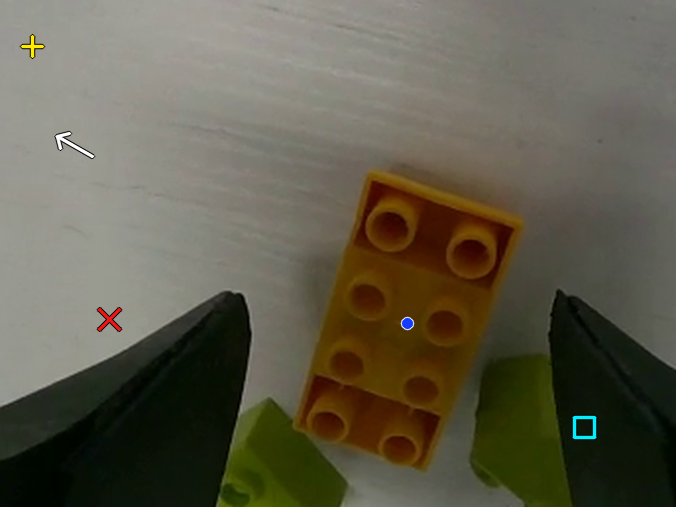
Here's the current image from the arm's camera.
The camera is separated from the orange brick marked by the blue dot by 154 mm.
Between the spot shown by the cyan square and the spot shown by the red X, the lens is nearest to the spot shown by the cyan square.
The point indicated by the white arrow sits 180 mm from the camera.
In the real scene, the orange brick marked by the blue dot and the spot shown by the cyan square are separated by 47 mm, point to point.
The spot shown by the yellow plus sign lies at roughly 172 mm from the camera.
